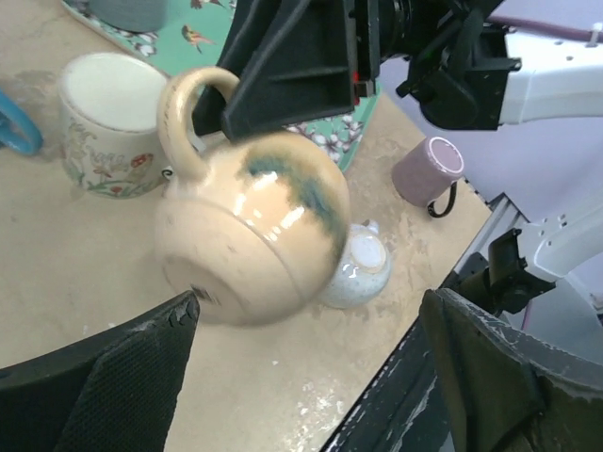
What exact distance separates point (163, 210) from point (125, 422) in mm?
111

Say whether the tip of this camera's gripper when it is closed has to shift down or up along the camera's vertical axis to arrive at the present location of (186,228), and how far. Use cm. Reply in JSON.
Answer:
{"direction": "up", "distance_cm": 2.5}

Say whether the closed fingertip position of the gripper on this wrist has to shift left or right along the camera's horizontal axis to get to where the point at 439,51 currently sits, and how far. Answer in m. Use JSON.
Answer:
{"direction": "right", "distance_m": 0.093}

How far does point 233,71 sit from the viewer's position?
0.21 metres

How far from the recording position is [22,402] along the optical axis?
7.0 centimetres

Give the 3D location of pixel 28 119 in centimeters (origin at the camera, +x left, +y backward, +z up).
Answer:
(24.6, -39.1, 9.7)

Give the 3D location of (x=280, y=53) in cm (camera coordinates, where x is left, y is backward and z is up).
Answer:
(1.0, -20.2, 8.5)

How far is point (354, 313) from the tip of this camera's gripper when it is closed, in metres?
0.38

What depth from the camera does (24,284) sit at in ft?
1.25

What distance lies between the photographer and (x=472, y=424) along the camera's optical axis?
10.9cm

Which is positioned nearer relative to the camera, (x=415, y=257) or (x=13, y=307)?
(x=13, y=307)

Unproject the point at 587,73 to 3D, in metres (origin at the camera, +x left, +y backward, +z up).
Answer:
(-0.203, -0.268, 0.108)

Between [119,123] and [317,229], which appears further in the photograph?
[119,123]

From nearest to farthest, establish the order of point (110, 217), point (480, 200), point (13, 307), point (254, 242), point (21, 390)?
point (21, 390) < point (254, 242) < point (13, 307) < point (110, 217) < point (480, 200)

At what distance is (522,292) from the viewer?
1.598 ft

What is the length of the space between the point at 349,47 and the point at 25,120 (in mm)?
322

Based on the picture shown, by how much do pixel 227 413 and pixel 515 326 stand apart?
0.48m

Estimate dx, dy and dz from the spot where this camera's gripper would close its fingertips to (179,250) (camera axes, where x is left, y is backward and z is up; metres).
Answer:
(0.061, -0.039, 0.015)

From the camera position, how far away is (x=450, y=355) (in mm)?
127

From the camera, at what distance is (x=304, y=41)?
8.26 inches

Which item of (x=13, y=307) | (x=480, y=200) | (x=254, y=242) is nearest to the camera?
(x=254, y=242)

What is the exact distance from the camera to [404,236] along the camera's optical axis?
0.61 m

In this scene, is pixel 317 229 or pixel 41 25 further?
pixel 41 25

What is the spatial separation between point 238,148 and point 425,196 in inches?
19.85

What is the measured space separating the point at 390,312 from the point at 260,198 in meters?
0.40

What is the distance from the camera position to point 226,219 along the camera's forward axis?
0.18 metres

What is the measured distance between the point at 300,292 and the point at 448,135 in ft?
2.30
